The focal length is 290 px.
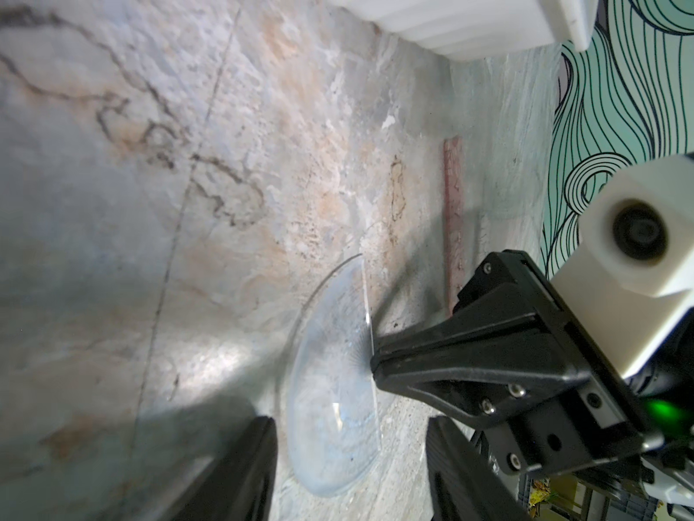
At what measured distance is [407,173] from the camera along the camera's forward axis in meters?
0.153

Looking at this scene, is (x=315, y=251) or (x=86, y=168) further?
(x=315, y=251)

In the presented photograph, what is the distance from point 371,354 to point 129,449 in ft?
0.325

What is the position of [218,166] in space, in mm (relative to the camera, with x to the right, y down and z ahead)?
(-34, -23, 78)

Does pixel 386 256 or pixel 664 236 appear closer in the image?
pixel 664 236

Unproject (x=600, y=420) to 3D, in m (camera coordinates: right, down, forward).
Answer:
(0.115, 0.068, 0.130)

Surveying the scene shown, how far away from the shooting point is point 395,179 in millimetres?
144

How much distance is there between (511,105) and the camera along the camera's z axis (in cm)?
29.2

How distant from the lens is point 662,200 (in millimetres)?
96

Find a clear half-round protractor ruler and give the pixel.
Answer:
[335,406]

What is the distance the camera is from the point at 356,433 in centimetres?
14.1

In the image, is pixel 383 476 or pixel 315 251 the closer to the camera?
pixel 315 251

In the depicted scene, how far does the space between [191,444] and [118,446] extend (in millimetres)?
18

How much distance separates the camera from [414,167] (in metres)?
0.157

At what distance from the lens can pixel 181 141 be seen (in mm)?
71

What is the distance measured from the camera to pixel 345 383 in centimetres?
13.0

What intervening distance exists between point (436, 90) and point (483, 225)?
0.135 m
